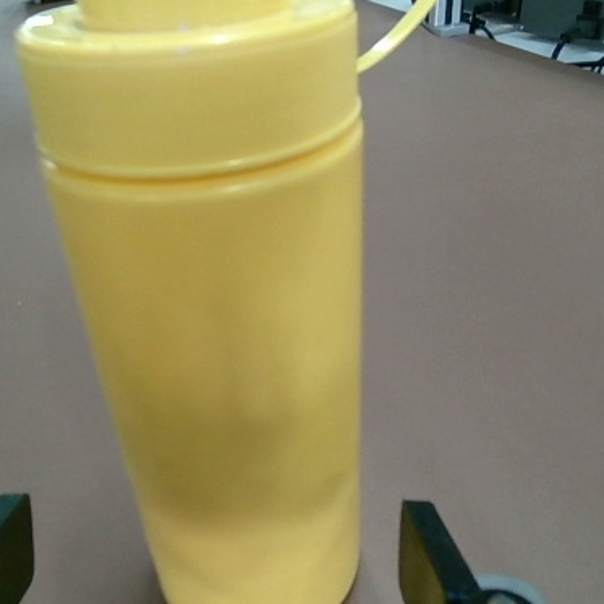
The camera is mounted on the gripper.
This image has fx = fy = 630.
What is the separation between the fingertips and the yellow plastic squeeze bottle located at (x=191, y=85) (centimetres)?

11.6 cm

